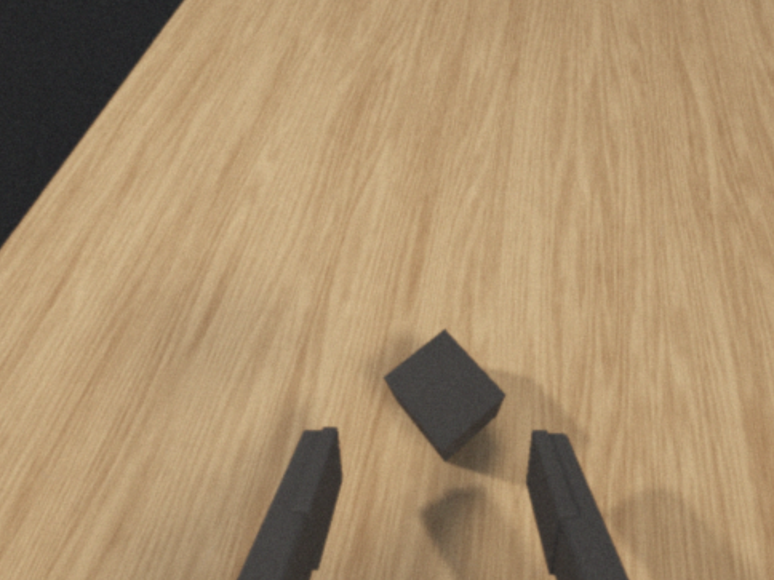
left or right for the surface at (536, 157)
right
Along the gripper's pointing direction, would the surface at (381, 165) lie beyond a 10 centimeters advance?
yes
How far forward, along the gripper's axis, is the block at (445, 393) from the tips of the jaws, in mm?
18 millimeters
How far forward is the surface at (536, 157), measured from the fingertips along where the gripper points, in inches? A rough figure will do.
6 inches
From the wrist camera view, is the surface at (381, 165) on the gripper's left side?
yes
